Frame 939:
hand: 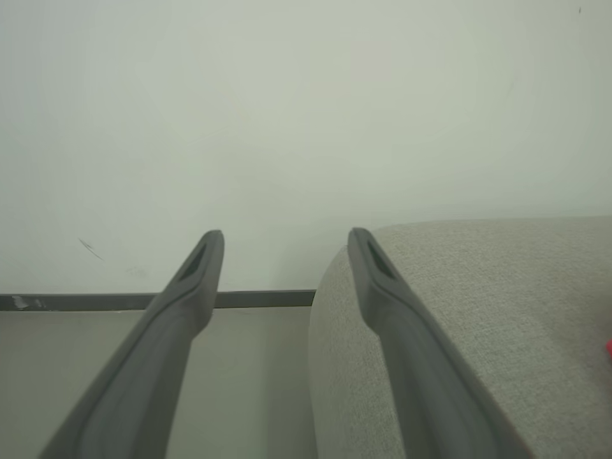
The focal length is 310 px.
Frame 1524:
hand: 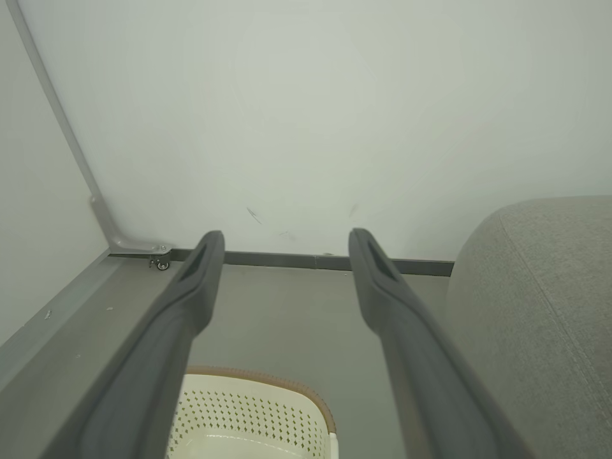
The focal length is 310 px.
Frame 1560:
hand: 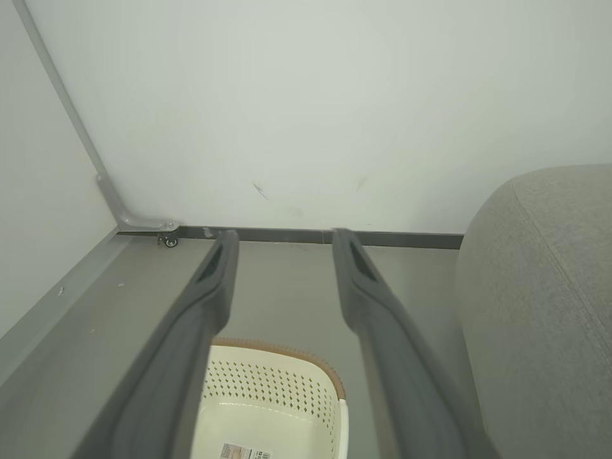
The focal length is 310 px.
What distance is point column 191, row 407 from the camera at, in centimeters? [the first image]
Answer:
Estimated at 53.4 centimetres.
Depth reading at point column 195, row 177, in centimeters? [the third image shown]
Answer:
It's roughly 90.8 centimetres from the lens.
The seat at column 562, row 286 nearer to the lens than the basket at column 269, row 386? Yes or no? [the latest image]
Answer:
yes
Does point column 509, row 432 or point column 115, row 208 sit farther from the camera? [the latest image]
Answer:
Point column 115, row 208, it's more distant.
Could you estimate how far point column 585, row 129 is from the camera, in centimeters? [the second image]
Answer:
64.2 centimetres.
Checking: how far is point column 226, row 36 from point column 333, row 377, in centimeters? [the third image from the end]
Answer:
They're about 51.1 centimetres apart.
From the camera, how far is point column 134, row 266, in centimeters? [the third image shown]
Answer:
Somewhere near 94.1 centimetres.
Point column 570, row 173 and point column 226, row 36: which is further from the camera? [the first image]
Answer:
I think point column 570, row 173.
